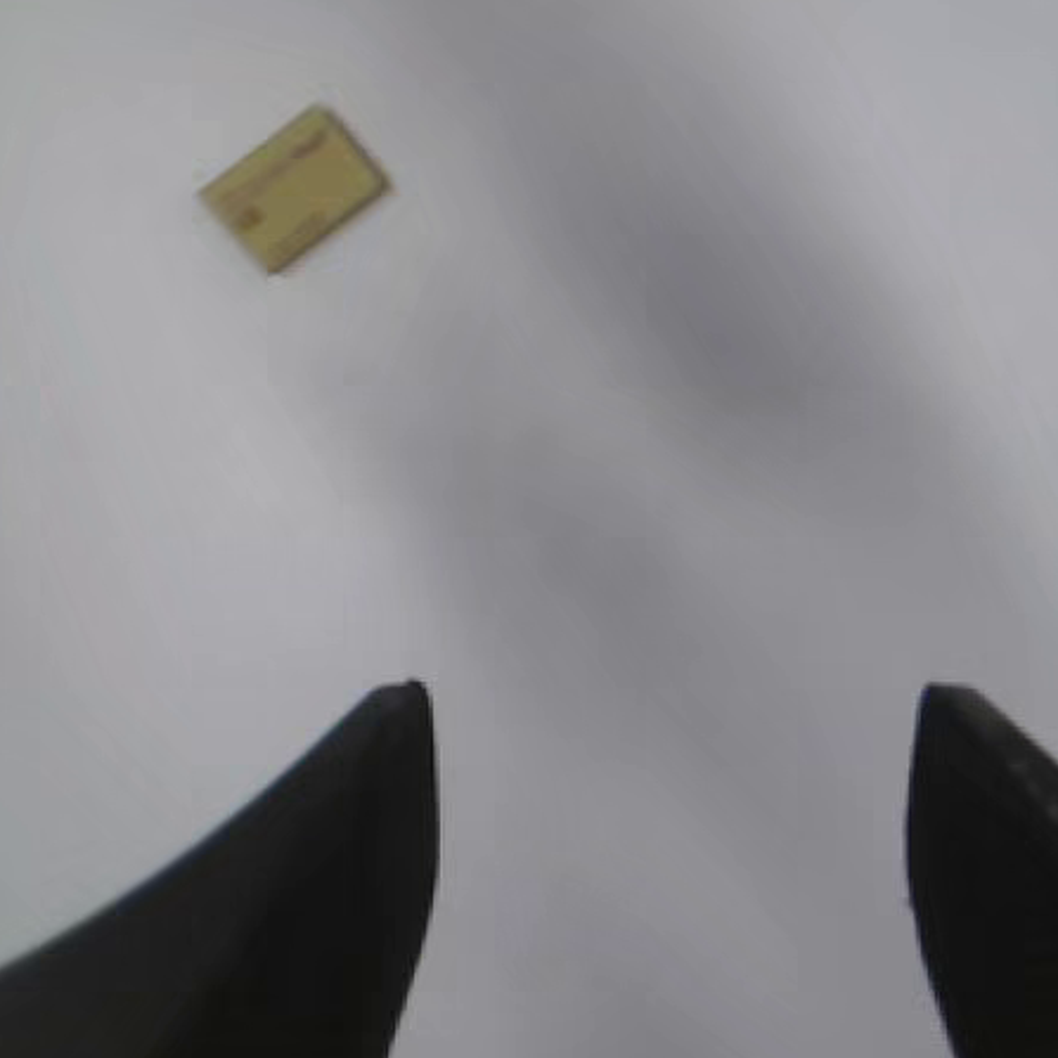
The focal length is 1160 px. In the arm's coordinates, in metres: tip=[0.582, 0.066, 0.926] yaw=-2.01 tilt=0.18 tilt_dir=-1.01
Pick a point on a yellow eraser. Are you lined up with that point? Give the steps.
Yellow eraser: pixel (292, 188)
Spot straight below the gripper: (601, 471)
Gap right in the picture: about -0.065 m
Gap up in the picture: about 0.060 m
Picture right, in the arm's axes = (cos(yaw), sin(yaw)) = (cos(-2.01), sin(-2.01)) = (-0.425, -0.905)
Picture up, in the arm's axes = (-sin(yaw), cos(yaw)) = (0.905, -0.425)
Move = gap right * picture right + gap up * picture up = -0.065 * (-0.425, -0.905) + 0.060 * (0.905, -0.425) = (0.082, 0.033) m
Goal = tip + move = (0.582, 0.066) + (0.082, 0.033) = (0.664, 0.099) m
Length of the move = sqrt(0.082^2 + 0.033^2) = 0.088 m
Lined up (within 0.02 m)? 0.088 >= 0.02, so no
